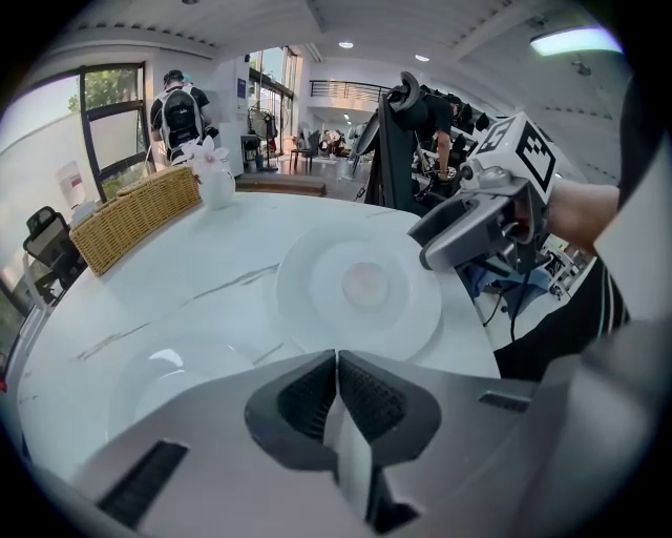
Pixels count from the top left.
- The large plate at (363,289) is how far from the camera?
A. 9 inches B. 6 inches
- B
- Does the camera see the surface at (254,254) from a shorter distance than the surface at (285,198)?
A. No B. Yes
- B
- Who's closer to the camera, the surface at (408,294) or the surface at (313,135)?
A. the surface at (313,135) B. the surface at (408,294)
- B
